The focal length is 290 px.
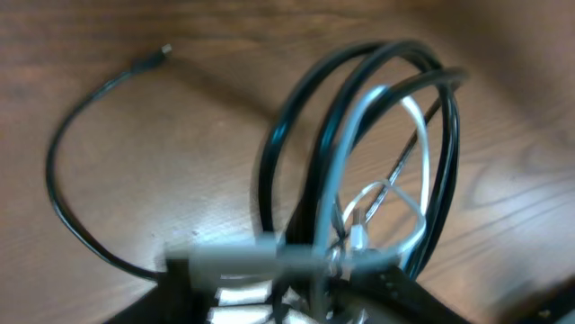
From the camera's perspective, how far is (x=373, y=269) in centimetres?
8.0

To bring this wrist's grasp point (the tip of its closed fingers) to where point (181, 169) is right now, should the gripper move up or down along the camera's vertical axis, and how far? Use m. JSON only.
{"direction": "up", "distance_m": 0.028}

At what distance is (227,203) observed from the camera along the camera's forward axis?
0.239 meters

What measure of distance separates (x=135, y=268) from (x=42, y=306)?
62mm

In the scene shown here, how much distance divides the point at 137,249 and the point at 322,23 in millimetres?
239

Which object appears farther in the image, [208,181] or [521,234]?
[521,234]

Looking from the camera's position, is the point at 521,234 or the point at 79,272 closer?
the point at 79,272

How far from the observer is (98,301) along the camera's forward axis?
213 millimetres

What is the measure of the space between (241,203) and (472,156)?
25.7 cm

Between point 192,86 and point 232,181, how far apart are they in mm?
80

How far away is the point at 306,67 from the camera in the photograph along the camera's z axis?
253 millimetres

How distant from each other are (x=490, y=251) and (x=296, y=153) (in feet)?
0.878

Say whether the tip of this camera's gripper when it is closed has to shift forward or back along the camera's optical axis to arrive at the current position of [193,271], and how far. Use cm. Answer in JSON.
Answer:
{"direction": "back", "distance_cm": 1.9}

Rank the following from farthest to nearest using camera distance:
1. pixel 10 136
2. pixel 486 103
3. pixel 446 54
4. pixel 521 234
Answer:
1. pixel 521 234
2. pixel 486 103
3. pixel 446 54
4. pixel 10 136

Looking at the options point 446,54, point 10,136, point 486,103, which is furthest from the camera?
point 486,103

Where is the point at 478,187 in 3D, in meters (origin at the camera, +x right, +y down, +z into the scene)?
(0.212, 0.028, 0.326)

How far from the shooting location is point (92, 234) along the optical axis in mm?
209

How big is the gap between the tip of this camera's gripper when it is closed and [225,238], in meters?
0.156

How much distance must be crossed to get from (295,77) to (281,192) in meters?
0.099

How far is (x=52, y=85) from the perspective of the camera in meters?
0.197

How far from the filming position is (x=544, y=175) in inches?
14.17

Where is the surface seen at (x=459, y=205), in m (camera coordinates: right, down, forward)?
(0.187, 0.047, 0.319)

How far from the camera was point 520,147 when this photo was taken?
0.344 meters

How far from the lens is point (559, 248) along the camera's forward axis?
378 mm

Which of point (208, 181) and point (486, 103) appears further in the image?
point (486, 103)

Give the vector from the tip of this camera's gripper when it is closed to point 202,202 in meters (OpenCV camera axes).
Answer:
(-0.068, -0.002, 0.137)

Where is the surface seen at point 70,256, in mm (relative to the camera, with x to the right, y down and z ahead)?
(-156, 67, 206)
